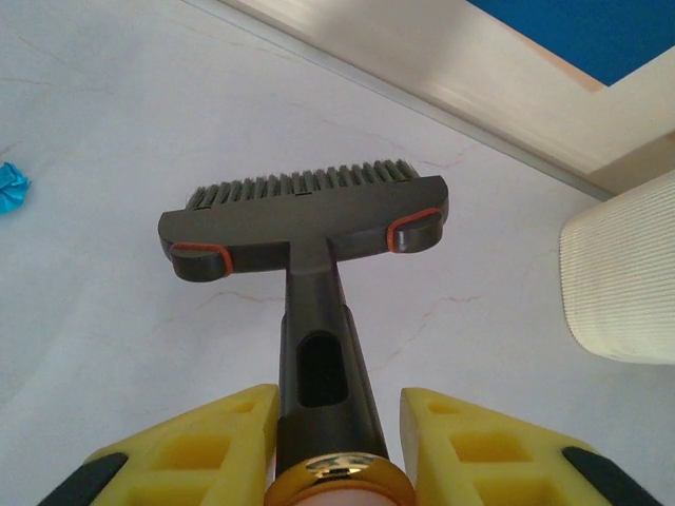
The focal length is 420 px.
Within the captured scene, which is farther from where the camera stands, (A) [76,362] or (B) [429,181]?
(A) [76,362]

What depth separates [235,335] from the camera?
0.372 metres

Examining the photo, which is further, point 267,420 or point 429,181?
point 429,181

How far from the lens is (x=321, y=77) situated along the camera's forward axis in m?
0.487

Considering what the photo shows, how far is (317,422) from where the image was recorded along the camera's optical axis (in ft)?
0.276

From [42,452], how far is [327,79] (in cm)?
44.7

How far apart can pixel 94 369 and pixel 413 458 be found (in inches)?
12.72

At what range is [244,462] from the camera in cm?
6.3

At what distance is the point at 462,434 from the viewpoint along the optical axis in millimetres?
71

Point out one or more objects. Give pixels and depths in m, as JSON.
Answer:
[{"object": "brush", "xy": [306, 217], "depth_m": 0.190}]

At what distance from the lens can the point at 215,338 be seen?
0.365 m

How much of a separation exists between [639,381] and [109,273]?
2.180 ft

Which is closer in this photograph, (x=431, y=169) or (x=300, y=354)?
(x=300, y=354)

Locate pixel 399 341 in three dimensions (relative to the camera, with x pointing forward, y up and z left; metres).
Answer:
(0.436, -0.093, -0.064)

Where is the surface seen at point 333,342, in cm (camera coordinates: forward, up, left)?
(11.0, -2.4, 0.1)

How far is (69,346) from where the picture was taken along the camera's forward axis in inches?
12.65

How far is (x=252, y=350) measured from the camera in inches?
14.76

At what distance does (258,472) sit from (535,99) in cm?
58.0
